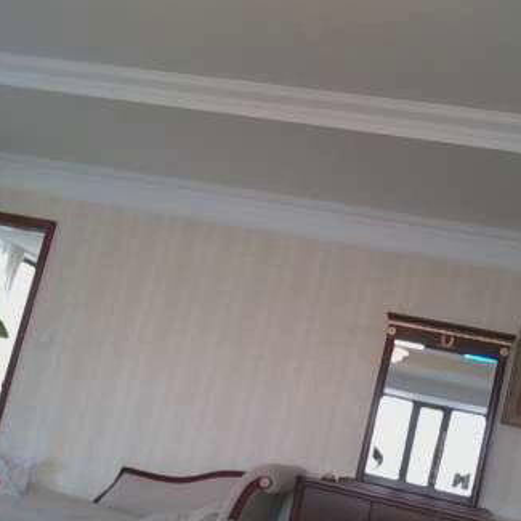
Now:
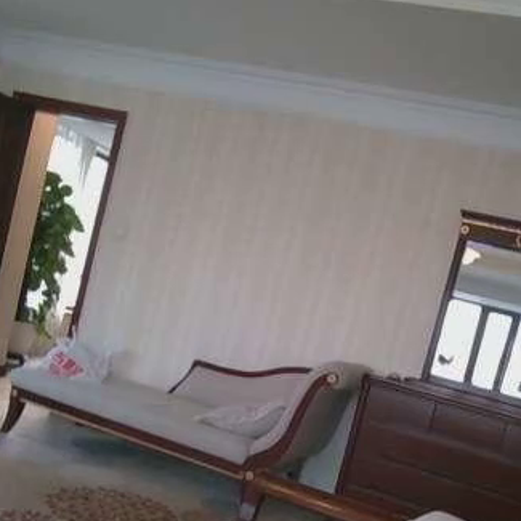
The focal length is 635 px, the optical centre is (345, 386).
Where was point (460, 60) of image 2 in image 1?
[380, 176]
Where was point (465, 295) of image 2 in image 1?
[396, 392]
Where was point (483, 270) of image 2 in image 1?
[412, 366]
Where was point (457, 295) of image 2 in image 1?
[388, 392]
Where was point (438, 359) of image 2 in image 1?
[372, 458]
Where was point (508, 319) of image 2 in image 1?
[439, 414]
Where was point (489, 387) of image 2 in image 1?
[424, 483]
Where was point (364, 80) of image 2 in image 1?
[291, 194]
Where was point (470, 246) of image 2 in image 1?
[398, 345]
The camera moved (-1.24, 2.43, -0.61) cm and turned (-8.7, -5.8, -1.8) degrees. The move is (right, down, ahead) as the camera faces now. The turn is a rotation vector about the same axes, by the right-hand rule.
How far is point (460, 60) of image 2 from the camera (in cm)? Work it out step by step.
Match in image 1: (380, 176)
Lens distortion: small
Corrected for the turn = (380, 176) rotated by (8.7, 5.8, 1.8) degrees = (458, 61)
Disparity in x = 458 - 460 = -2 px, too small to triangulate
Depth ≈ 305.2 cm
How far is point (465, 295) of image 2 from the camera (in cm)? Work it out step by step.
Match in image 1: (396, 392)
Lens distortion: small
Corrected for the turn = (396, 392) rotated by (8.7, 5.8, 1.8) degrees = (464, 297)
Disparity in y = 297 - 295 = 2 px, too small to triangulate
Depth ≈ 356.6 cm
